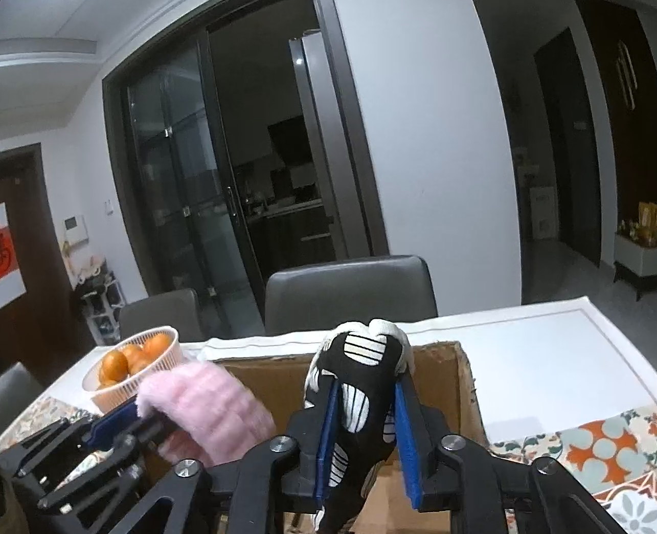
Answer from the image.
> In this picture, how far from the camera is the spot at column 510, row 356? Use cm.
38.1 centimeters
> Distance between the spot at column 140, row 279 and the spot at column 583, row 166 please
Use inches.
141.4 inches
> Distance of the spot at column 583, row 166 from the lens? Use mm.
1998 millimeters
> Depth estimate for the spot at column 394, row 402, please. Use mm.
99 millimeters
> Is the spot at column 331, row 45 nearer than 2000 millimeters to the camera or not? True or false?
true
